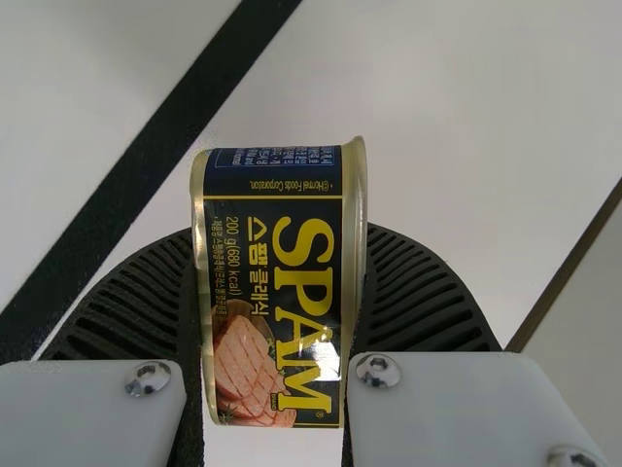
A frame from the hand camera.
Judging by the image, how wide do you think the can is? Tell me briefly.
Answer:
The width of the can is 0.043 m.
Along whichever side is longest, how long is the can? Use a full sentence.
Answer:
The true length of the can, not its pixel size, is 0.077 m.
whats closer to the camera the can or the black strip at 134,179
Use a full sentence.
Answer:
For the can versus the black strip at 134,179, closer to the camera is the can.
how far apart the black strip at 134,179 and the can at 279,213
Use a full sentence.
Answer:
The estimated distance from the can at 279,213 to the black strip at 134,179 is 0.142 m.
